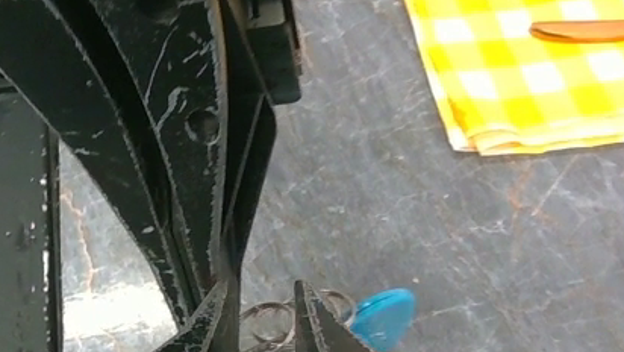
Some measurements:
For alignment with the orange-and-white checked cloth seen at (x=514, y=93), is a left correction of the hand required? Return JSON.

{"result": false}

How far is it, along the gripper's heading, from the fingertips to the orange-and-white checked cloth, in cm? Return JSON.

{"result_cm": 25.0}

